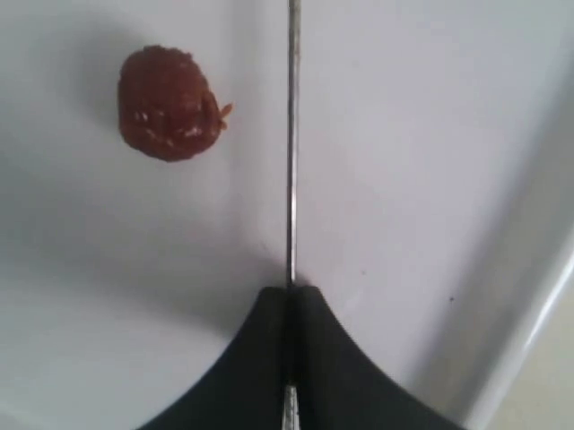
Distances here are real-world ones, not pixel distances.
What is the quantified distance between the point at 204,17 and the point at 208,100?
26 mm

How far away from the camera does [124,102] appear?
0.297 feet

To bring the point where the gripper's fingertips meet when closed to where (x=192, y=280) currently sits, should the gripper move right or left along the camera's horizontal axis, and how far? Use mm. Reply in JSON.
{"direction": "left", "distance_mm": 27}

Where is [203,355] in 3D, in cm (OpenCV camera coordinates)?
(-2.3, 4.4, 12.6)

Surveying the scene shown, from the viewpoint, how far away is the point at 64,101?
113mm

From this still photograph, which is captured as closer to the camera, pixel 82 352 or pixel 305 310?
pixel 305 310

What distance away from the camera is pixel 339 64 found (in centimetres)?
10.5

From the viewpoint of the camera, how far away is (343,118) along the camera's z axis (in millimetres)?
108

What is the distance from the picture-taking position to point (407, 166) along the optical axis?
10.9 centimetres

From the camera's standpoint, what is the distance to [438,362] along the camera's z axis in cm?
11.9

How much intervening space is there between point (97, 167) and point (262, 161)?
44 millimetres

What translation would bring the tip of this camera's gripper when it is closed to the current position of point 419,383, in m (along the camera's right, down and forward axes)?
(0.035, 0.017, 0.001)

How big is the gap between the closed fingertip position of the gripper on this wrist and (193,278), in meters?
0.029

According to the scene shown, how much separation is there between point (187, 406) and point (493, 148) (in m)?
0.087

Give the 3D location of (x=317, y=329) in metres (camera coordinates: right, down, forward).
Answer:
(0.007, 0.027, 0.093)

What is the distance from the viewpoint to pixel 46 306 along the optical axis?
12.7cm

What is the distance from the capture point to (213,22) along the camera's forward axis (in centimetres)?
10.6

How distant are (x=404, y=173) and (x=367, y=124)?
15 mm

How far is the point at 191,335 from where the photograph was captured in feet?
0.409

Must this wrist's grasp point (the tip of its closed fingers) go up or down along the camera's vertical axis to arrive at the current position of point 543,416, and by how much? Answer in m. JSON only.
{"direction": "down", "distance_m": 0.026}

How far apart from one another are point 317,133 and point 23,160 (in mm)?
78

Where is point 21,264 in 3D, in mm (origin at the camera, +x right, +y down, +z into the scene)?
(-74, 19, 125)

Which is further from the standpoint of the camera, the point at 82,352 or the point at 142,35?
the point at 82,352

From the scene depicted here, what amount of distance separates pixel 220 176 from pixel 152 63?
0.034 metres
